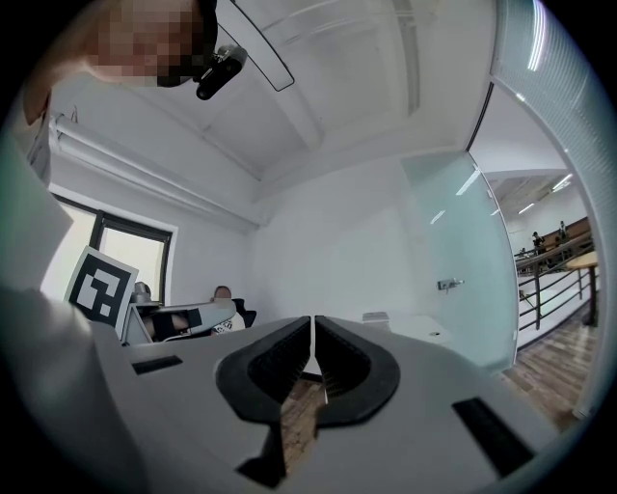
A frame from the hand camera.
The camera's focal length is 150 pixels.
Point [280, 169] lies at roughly 66.7 in from the camera.
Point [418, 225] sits 35.8 in from the camera.
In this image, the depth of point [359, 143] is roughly 48.3 in.
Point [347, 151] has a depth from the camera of 50.1 in.
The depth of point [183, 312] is 4.4 in.
